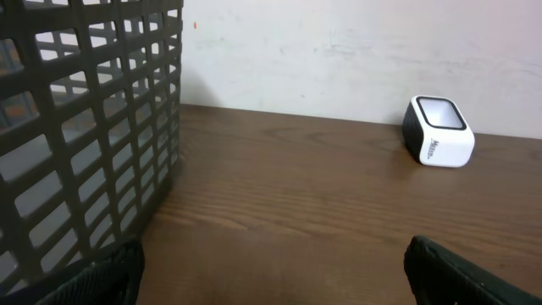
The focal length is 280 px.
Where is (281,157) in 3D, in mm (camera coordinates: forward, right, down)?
(461, 15, 7)

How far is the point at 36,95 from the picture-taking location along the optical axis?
0.425 ft

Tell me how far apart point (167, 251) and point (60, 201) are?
0.490 feet

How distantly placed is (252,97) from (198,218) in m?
0.310

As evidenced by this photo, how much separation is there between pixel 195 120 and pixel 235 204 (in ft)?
0.837

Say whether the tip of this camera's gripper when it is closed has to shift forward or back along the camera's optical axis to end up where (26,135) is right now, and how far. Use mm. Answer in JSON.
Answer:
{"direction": "forward", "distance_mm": 33}

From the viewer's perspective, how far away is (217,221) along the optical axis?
1.079 feet

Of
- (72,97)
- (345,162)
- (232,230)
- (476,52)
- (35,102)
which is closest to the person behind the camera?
(35,102)

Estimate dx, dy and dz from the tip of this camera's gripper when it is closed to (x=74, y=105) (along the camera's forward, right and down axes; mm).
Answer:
(60, -112, -61)

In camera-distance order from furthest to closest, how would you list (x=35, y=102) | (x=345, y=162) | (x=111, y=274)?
(x=345, y=162), (x=35, y=102), (x=111, y=274)

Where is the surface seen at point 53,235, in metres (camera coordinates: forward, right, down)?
(0.160, -0.129, 0.048)

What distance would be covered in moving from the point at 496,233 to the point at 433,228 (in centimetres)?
8.4

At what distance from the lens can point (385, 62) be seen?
526mm

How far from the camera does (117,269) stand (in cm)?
8.4

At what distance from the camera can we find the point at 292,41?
0.508 m

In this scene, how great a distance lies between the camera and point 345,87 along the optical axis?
1.819 ft

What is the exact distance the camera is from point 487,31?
0.496 m

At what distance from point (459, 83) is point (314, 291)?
519mm

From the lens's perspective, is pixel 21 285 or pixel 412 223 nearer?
pixel 21 285

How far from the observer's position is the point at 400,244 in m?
0.321

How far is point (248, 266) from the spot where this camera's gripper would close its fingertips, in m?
0.204

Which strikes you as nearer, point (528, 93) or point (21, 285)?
point (21, 285)

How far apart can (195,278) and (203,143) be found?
256 millimetres

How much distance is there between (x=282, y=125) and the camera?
554mm

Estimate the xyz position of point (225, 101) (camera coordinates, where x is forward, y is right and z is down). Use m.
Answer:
(0.574, -0.098, -0.108)

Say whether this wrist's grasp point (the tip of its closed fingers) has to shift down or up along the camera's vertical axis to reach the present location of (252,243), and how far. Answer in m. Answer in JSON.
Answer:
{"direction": "down", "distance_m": 0.066}
